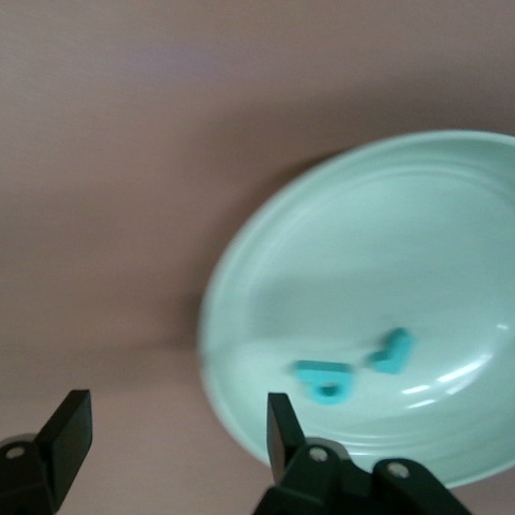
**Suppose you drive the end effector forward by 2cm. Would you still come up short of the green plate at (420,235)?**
Yes

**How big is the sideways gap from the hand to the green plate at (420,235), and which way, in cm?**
Right: 11.2cm

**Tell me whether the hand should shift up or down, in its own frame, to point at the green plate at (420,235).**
Up

